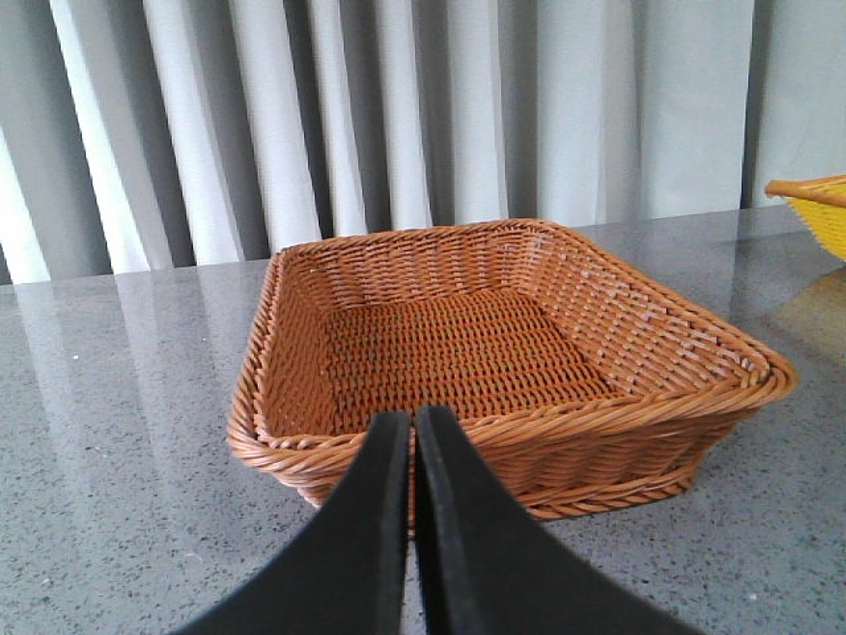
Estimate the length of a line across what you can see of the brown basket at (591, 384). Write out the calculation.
Actual size ≈ 25.4 cm
Edge pixels: (247, 350), (793, 385)
Size in the image = √((793 - 247)² + (385 - 350)²) = 547 px
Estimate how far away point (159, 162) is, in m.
0.74
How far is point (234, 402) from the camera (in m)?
0.28
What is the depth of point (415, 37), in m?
0.71
